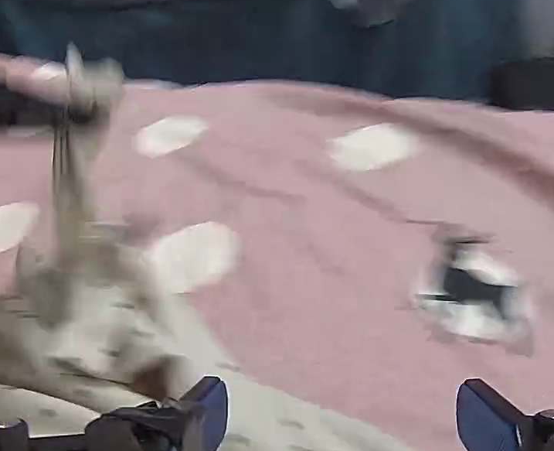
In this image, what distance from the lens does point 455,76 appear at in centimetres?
100.3

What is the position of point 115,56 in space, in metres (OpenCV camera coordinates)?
(-0.397, -0.407, 1.311)

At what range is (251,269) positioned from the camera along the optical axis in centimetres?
38.9

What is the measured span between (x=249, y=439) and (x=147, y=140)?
0.369 m

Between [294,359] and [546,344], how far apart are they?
145 mm

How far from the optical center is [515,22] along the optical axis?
1.165 meters

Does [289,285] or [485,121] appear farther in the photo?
[485,121]

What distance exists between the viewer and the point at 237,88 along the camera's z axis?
2.093 ft

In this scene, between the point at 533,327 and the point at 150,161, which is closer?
the point at 533,327

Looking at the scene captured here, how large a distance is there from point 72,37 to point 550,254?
136.8 centimetres

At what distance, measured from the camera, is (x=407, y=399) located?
28.8 cm

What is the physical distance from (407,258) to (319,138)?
0.594 feet

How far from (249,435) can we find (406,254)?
0.171 meters

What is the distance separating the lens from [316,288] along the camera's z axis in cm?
36.8

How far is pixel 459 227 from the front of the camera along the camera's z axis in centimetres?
38.5

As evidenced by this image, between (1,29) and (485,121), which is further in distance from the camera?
(1,29)

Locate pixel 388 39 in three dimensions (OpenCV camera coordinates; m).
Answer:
(0.184, -0.319, 0.929)

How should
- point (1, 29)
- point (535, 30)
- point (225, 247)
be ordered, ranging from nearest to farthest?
point (225, 247) < point (535, 30) < point (1, 29)

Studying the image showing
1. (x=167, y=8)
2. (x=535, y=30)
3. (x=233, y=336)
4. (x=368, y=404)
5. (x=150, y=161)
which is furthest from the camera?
(x=535, y=30)

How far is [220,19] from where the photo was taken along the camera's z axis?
1.049 metres

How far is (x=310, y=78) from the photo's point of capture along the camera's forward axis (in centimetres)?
100.3

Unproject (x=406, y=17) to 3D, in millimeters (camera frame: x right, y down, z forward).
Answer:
(213, -354, 908)

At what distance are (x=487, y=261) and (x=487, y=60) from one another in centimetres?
84.0
